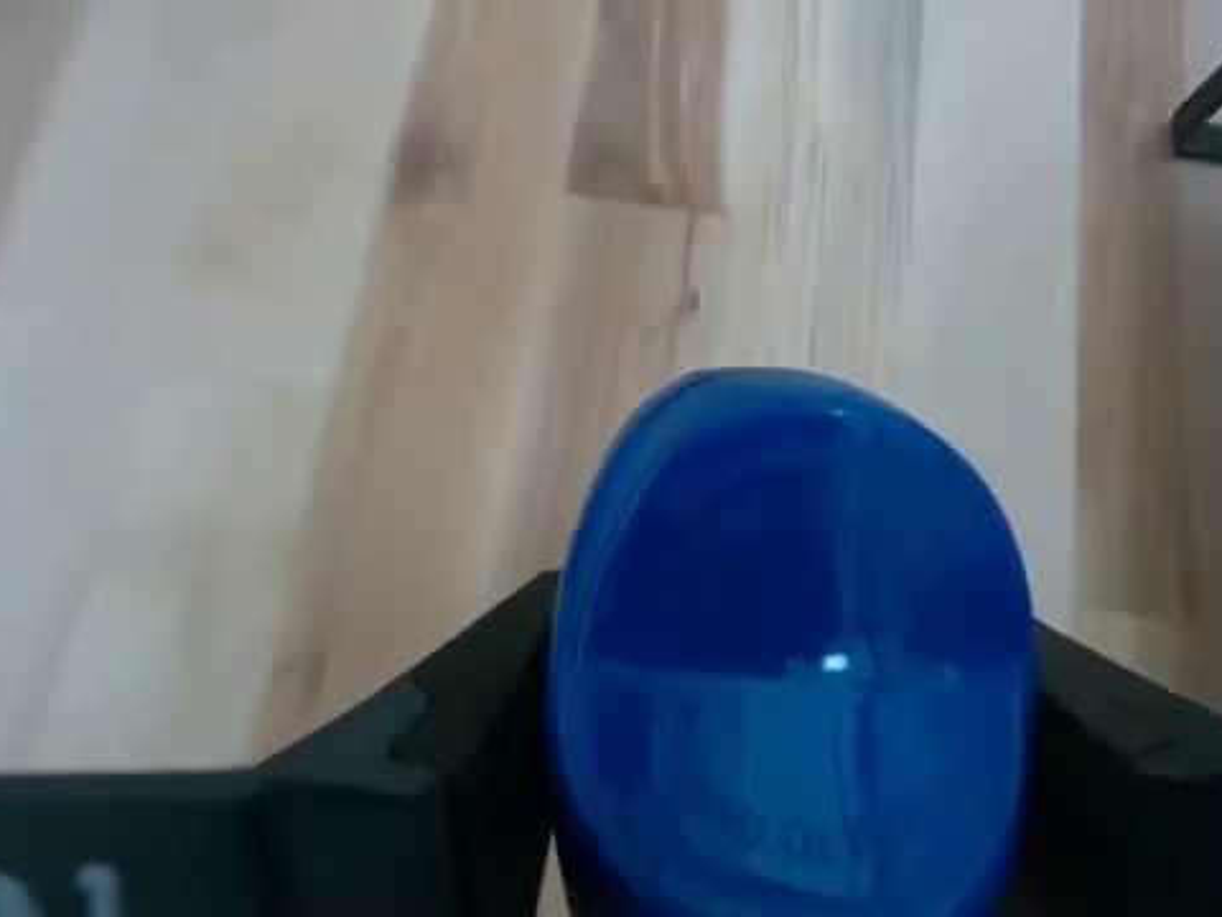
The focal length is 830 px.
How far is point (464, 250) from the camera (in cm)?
20.1
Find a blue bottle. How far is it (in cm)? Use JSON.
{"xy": [795, 650], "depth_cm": 7.2}
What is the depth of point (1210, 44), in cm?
22.7
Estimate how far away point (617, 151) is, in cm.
21.0
